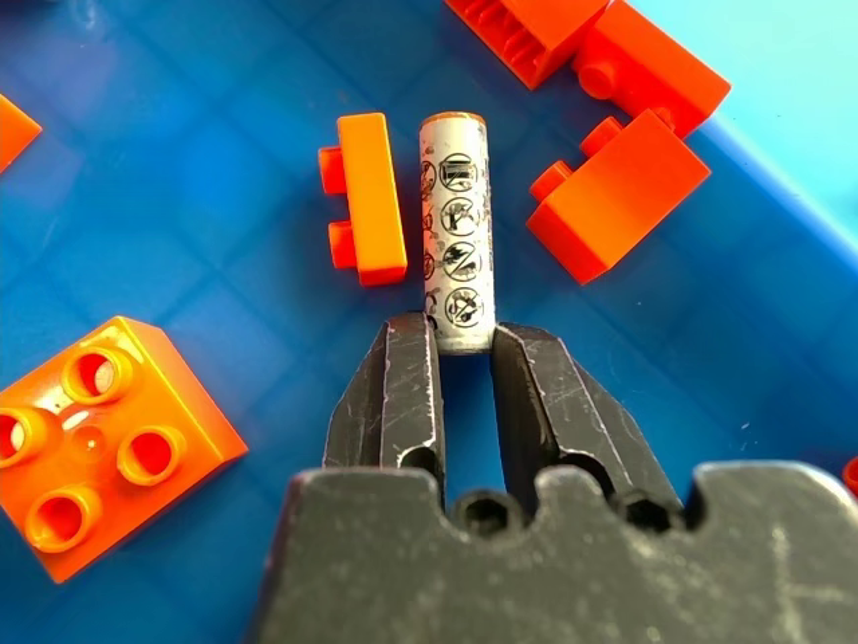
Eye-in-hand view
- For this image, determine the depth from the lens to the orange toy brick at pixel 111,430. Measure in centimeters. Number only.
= 9.1
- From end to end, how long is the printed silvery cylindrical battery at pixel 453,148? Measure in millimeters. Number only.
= 48
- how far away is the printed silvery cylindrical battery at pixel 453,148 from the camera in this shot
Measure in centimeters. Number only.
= 10.3
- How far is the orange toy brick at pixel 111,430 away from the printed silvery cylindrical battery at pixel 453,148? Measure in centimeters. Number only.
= 8.1
